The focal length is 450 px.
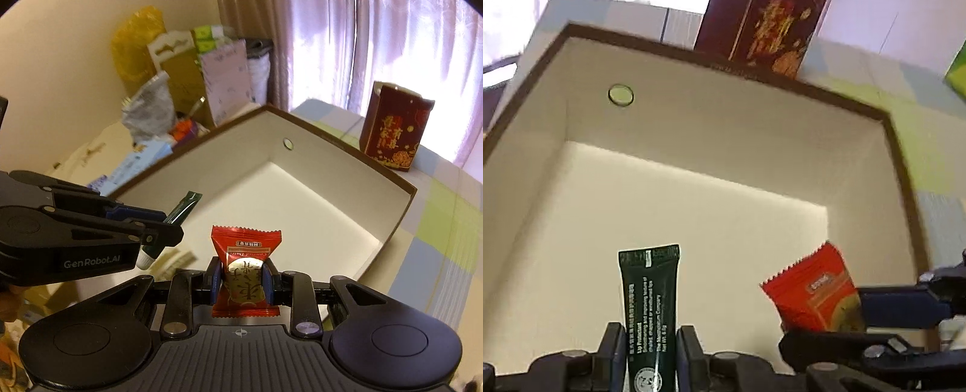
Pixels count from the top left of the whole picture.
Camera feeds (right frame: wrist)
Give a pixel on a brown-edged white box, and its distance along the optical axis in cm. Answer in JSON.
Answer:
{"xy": [718, 152], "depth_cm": 37.4}

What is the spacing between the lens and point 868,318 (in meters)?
0.184

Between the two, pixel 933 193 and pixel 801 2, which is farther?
pixel 933 193

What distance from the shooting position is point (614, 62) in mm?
314

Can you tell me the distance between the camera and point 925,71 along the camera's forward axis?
2.255 feet

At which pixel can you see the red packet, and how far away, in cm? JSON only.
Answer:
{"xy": [814, 285], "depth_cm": 18.0}

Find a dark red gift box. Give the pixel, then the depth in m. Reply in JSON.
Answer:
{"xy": [766, 14], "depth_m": 0.412}

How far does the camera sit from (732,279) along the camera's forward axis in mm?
334

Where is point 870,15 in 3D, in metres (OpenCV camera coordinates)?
(0.430, -0.517, 1.184)

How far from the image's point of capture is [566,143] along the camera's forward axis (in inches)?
14.55

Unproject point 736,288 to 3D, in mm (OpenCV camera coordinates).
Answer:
(9, 67, 329)

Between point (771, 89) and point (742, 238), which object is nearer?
point (771, 89)

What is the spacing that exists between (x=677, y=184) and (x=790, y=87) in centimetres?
12.6

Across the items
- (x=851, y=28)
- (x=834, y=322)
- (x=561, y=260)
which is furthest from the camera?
(x=851, y=28)

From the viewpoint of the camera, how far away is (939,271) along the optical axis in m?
0.172

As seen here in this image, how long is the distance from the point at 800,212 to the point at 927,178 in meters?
0.199

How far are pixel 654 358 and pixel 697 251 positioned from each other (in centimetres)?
19.8

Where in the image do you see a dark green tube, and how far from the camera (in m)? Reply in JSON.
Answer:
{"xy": [648, 323], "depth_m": 0.152}

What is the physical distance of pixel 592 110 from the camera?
0.348 metres

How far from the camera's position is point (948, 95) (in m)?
0.657

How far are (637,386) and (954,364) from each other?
10.1 centimetres
